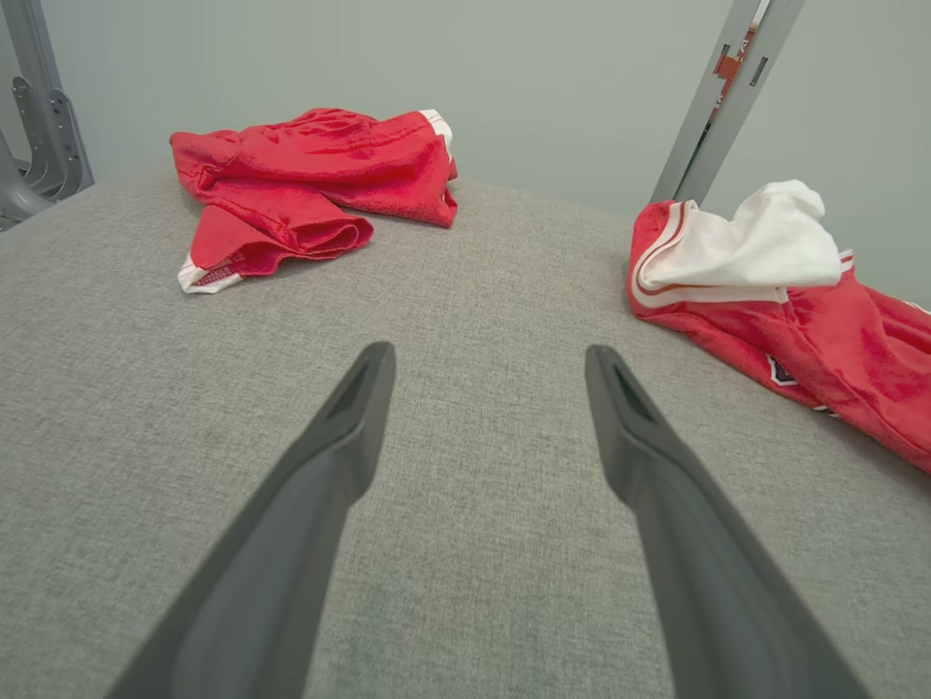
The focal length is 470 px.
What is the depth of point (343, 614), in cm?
14.7
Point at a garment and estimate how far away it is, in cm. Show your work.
Location: (270, 176)
Opposite edges: (202, 211), (454, 169)
Apparent size = sqrt((454 - 202)^2 + (211 - 169)^2) = 255 px
True size: about 16.4 cm
Distance = focal length * true size / apparent size = 470 * 16.4 / 255 = 30.2 cm
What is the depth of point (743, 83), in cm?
61.2
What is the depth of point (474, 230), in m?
0.338
